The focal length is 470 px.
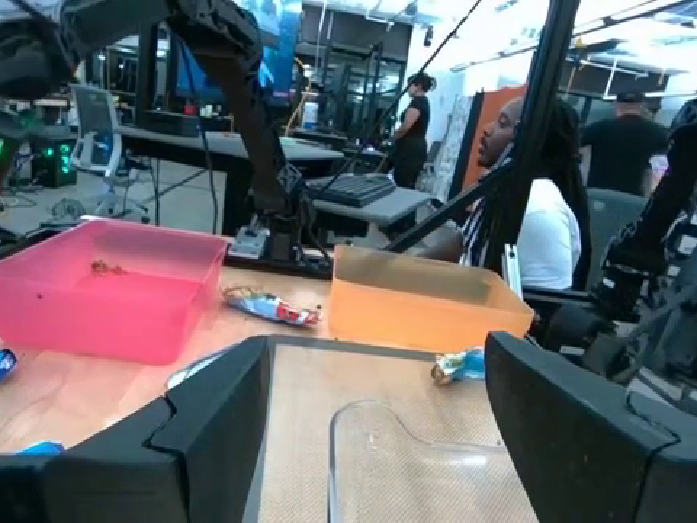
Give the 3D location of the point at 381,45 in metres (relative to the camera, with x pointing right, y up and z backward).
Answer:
(0.289, 1.942, -4.250)

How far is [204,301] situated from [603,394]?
20.13 inches

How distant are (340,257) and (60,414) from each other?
0.452m

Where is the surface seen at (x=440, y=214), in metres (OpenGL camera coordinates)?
(0.149, 0.077, -0.770)

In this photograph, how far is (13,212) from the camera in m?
3.342

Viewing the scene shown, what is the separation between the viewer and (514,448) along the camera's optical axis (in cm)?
9.2

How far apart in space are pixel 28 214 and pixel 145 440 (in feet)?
13.266

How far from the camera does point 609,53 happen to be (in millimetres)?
4215

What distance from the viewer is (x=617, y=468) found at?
0.211 ft

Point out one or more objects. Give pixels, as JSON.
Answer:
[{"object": "clear tray", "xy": [402, 445]}]

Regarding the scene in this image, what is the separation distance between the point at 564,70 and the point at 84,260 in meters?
0.745

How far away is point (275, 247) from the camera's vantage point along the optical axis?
2.543 feet

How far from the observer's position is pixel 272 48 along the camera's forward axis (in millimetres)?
1506

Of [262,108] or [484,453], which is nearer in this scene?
[484,453]

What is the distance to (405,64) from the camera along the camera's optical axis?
4.303m

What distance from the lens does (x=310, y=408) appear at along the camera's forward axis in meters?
0.422

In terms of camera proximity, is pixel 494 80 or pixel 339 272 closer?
pixel 339 272

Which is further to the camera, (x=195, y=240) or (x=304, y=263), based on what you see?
(x=304, y=263)
